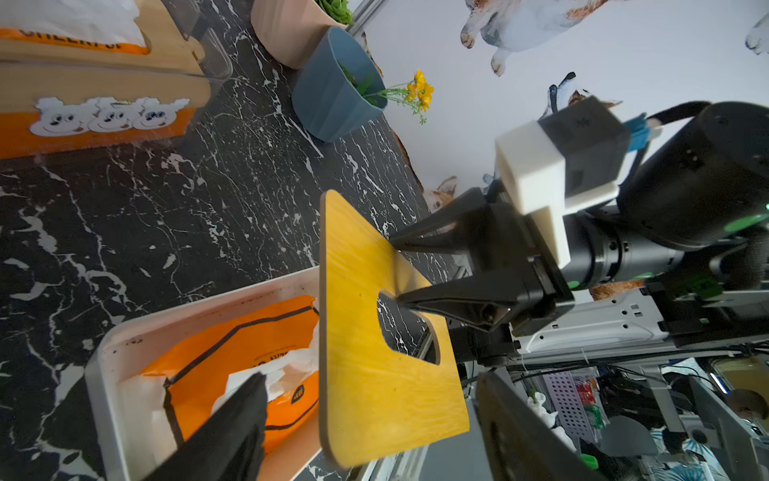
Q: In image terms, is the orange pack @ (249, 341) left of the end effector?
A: yep
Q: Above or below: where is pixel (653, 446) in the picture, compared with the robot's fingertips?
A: below
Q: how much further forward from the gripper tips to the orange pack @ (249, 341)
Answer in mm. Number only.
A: 86
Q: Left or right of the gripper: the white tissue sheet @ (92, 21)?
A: left
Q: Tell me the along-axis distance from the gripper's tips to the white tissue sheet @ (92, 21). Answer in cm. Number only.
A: 15.2
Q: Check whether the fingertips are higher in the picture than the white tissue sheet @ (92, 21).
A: nope
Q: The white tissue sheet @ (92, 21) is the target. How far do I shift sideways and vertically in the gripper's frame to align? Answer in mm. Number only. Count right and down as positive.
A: [-184, -126]
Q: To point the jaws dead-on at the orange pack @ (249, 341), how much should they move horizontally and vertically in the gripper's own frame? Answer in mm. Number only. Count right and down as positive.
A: [-96, 72]
